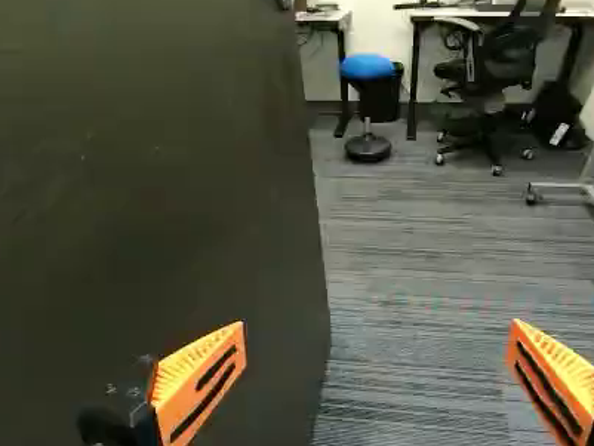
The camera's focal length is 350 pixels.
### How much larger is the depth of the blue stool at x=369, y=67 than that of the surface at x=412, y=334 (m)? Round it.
0.8

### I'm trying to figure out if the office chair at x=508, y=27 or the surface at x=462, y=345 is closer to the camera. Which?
surface at x=462, y=345

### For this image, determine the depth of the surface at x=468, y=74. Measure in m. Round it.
1.9

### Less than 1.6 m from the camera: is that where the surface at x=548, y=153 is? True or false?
false

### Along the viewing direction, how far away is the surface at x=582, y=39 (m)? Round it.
2.2

